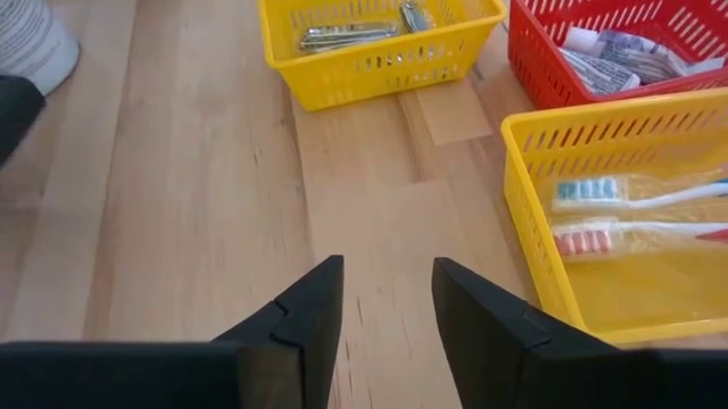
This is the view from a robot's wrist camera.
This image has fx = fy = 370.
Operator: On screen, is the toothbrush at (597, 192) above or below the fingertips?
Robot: The toothbrush at (597, 192) appears above the fingertips in the image.
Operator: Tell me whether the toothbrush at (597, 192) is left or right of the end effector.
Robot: That's right.
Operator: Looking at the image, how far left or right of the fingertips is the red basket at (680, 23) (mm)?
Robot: Should be 229 mm right.
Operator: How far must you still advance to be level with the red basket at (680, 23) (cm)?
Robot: Roughly 21.0 cm.
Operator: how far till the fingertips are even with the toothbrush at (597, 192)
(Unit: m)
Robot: Estimated 0.096 m.
